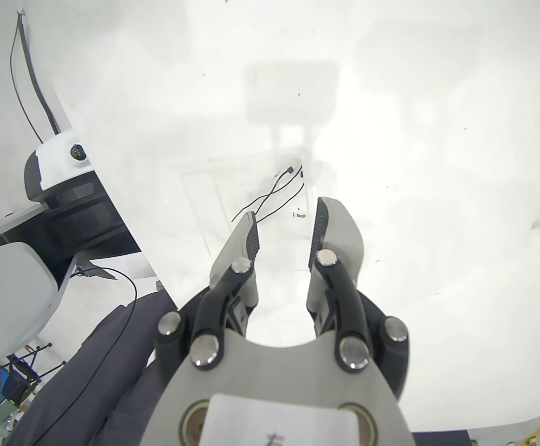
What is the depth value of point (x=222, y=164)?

roughly 17.8 cm

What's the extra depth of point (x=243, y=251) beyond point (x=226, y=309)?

roughly 3.0 cm

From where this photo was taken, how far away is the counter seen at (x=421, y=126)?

roughly 14.0 cm

